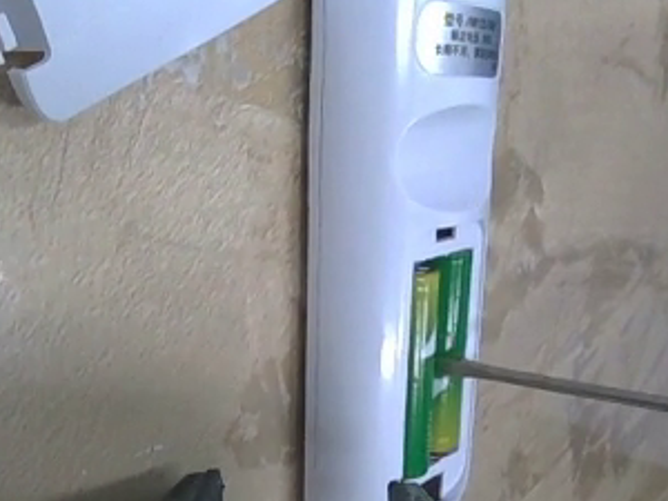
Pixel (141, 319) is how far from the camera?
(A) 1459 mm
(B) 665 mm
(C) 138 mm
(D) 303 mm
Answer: C
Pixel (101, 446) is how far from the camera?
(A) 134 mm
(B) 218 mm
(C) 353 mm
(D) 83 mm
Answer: A
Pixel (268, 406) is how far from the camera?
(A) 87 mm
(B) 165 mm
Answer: B
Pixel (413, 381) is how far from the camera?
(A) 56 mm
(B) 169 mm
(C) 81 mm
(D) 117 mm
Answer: B
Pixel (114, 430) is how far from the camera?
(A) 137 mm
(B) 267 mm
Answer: A
